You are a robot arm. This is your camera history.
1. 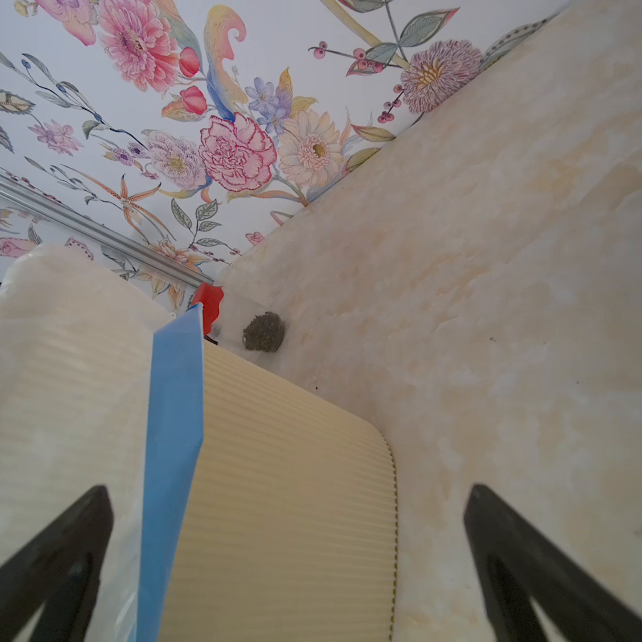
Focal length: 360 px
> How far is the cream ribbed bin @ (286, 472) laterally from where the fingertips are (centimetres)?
0.2 cm to the left
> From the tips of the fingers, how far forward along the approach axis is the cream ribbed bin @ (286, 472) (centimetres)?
approximately 10.5 cm
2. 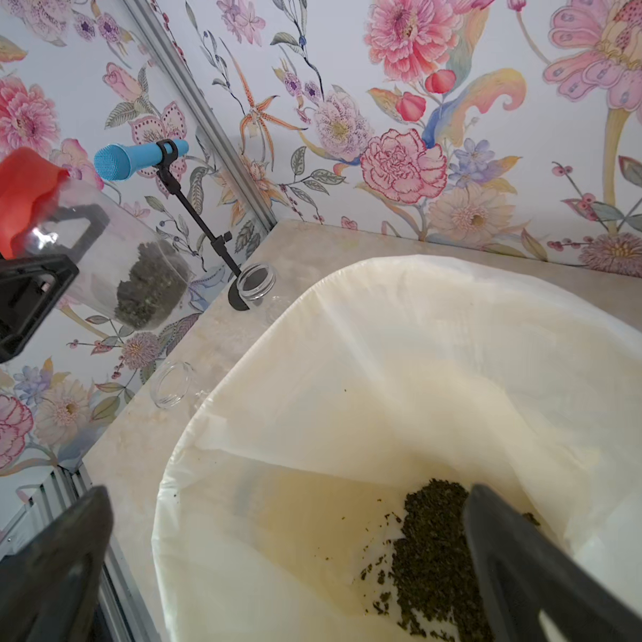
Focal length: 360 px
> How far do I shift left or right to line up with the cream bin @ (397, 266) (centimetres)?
7.8 cm to the right
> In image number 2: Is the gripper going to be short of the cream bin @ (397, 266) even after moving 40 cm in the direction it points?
nope
